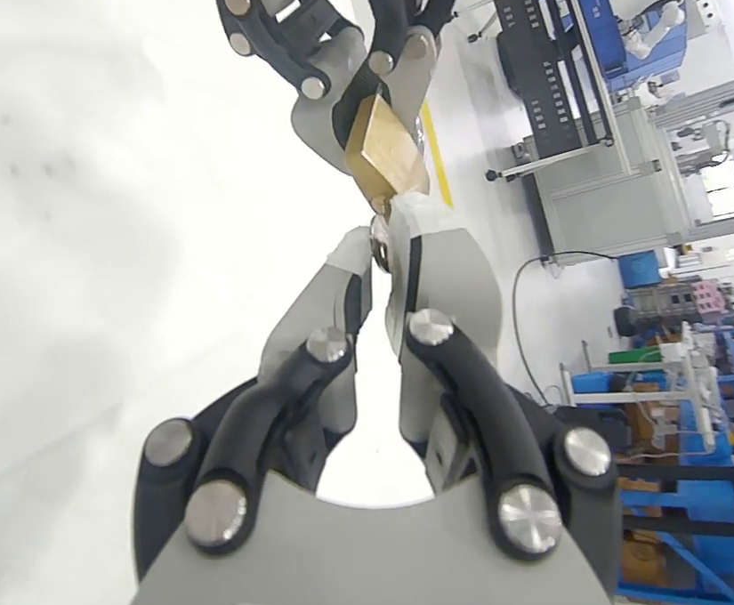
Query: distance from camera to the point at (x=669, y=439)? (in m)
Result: I'd estimate 2.583 m.
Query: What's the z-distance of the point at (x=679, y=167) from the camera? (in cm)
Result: 263.3 cm, roughly.
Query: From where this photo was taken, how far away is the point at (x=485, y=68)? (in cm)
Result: Its depth is about 305.6 cm.
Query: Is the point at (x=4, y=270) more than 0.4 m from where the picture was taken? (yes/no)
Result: no
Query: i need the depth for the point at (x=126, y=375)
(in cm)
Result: Approximately 25.6 cm.
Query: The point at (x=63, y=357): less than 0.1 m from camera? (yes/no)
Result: no
